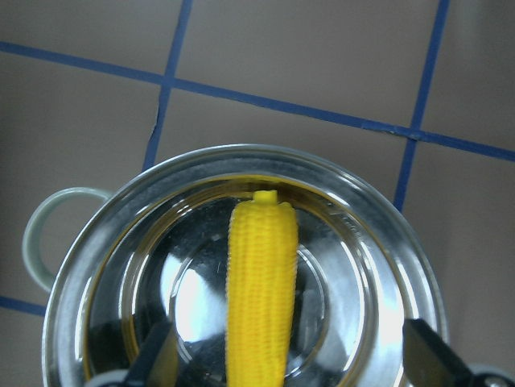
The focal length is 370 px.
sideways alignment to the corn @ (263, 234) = Left by 10 mm.
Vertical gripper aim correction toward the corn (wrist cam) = Up.
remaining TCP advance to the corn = 98 mm.
